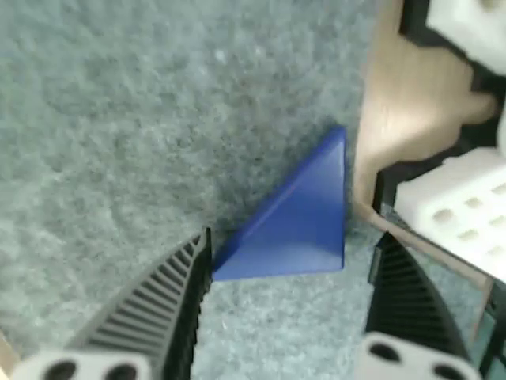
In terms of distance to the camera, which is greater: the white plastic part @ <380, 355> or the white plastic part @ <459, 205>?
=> the white plastic part @ <459, 205>
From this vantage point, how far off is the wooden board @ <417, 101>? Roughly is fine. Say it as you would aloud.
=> eleven centimetres
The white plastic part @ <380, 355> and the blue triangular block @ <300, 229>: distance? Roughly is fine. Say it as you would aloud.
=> five centimetres
